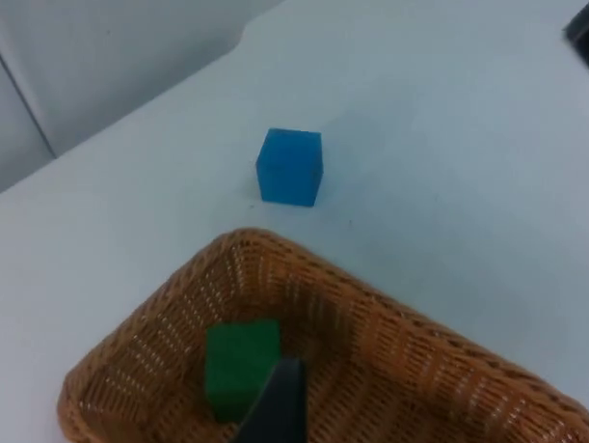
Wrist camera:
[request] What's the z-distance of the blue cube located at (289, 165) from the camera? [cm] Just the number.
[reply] 51.7
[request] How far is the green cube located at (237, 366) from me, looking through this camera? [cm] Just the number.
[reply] 37.8
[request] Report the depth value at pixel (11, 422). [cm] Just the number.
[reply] 43.3
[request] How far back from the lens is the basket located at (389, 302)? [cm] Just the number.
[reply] 39.9
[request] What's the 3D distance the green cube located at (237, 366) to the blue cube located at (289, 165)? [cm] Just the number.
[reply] 20.2
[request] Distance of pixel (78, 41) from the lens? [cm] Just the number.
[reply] 61.5
